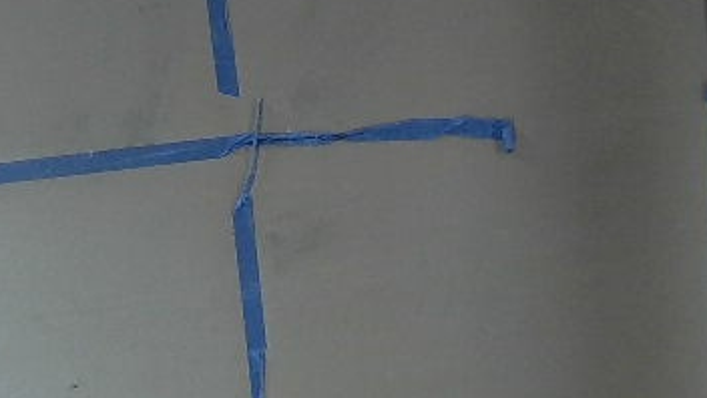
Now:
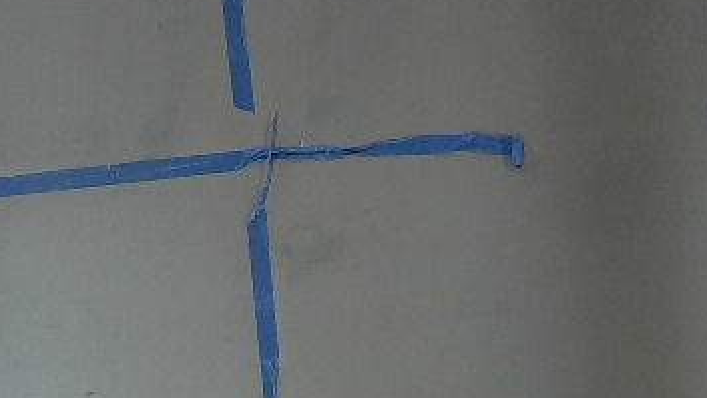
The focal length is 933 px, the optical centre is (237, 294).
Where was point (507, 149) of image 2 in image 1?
[497, 134]
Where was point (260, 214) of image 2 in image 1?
[245, 201]
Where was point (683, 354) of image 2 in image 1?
[677, 341]
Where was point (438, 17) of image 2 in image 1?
out of view
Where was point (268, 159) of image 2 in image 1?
[253, 146]
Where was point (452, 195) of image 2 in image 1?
[442, 181]
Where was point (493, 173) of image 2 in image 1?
[483, 158]
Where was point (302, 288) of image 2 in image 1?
[289, 277]
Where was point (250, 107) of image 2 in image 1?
[234, 92]
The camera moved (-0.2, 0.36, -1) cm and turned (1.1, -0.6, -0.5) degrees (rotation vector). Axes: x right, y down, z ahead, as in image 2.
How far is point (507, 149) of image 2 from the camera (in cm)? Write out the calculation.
Same point in image 1: (497, 134)
Lens distortion: small
Without the rotation = (497, 134) rotated by (-1.1, 0.6, 0.5) degrees = (508, 154)
Disparity in y = 154 − 149 = 5 px, too small to triangulate
Estimated depth ≈ 46.0 cm
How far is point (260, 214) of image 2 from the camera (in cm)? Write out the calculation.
Same point in image 1: (245, 201)
Lens distortion: small
Without the rotation = (245, 201) rotated by (-1.1, 0.6, 0.5) degrees = (255, 219)
Disparity in x = 255 − 260 = -5 px, too small to triangulate
Estimated depth ≈ 46.3 cm
